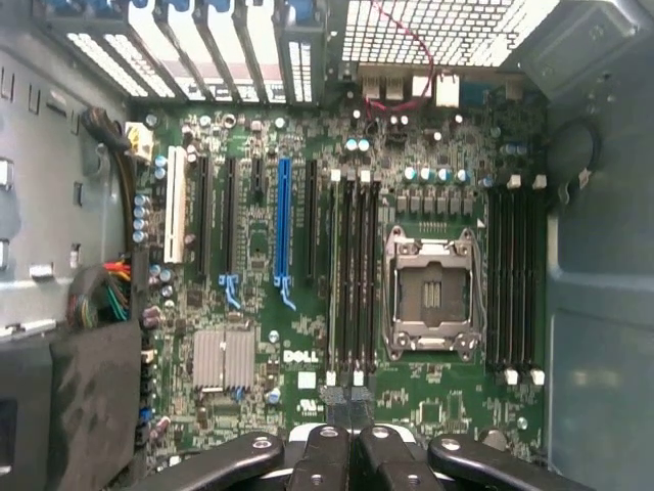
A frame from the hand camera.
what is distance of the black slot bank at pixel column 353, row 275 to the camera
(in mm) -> approx. 310mm
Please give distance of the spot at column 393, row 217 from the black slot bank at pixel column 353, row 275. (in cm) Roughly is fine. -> approx. 6cm
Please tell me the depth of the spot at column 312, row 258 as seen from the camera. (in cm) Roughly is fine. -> approx. 31cm
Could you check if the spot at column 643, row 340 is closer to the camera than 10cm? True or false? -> false
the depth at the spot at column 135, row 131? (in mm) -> approx. 287mm
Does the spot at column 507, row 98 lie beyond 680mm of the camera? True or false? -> false
